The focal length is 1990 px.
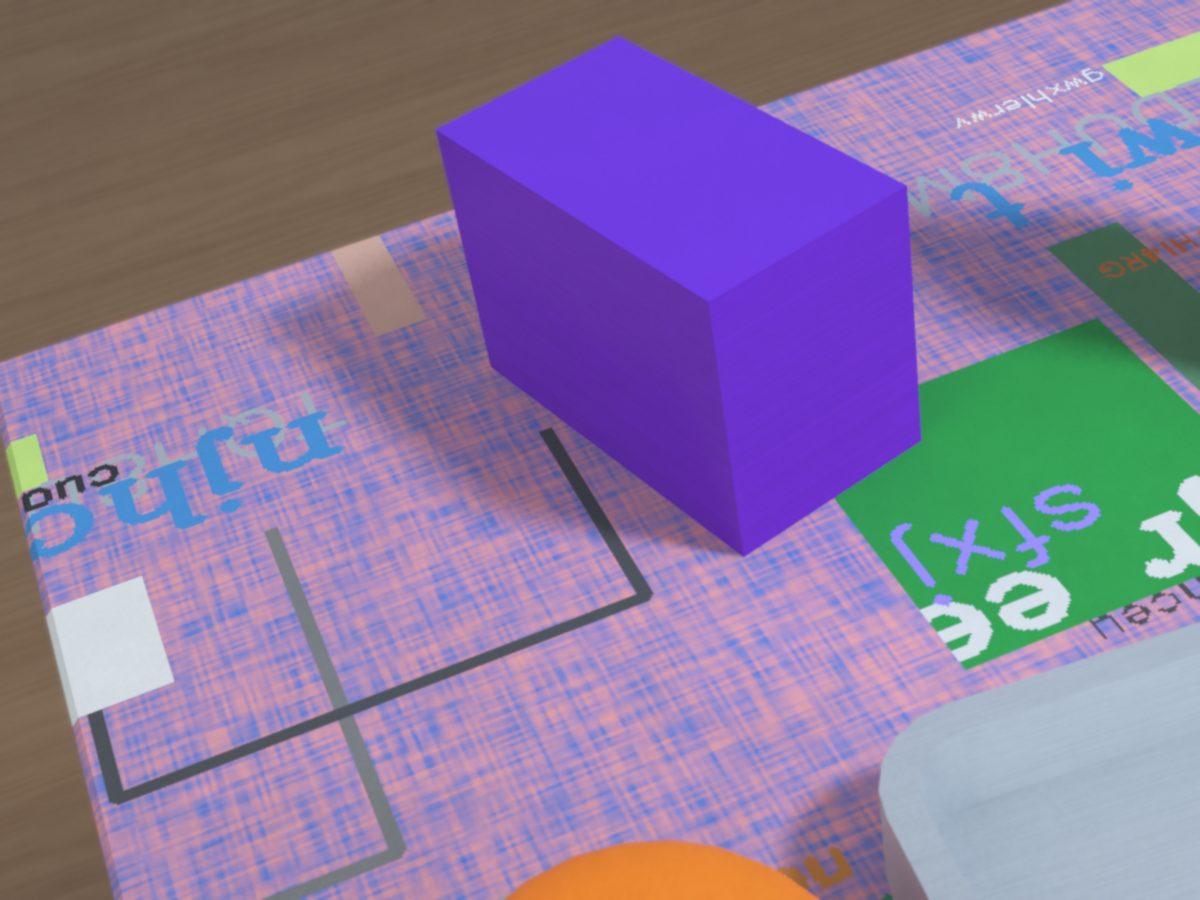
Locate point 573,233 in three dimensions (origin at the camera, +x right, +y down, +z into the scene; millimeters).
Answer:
(-6, -48, 440)

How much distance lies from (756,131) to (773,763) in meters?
0.14

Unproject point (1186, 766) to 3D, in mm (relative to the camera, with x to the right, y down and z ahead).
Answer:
(113, 61, 385)

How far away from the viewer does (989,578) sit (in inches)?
17.13

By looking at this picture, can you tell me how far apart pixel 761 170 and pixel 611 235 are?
0.04 meters

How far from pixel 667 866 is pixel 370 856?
0.373 ft

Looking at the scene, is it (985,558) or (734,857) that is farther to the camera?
(985,558)

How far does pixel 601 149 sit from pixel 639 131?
0.42 inches

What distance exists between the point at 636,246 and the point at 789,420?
2.06 inches

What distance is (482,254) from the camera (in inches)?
19.19

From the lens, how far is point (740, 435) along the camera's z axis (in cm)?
43.1

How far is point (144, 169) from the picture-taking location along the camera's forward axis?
2.20m

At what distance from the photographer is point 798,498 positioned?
1.489 ft

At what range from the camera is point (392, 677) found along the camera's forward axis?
17.28 inches

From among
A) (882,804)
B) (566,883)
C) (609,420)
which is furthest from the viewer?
(609,420)

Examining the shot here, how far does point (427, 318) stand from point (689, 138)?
11.5 centimetres

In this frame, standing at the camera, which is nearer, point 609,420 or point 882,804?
point 882,804

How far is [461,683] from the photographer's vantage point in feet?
1.43

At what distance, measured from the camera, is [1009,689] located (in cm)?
37.7

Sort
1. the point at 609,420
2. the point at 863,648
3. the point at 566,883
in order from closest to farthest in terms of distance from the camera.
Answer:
1. the point at 566,883
2. the point at 863,648
3. the point at 609,420

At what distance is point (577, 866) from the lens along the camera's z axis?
31.0cm

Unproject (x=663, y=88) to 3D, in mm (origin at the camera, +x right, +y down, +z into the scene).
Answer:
(15, -86, 472)

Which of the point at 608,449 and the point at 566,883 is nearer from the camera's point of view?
the point at 566,883
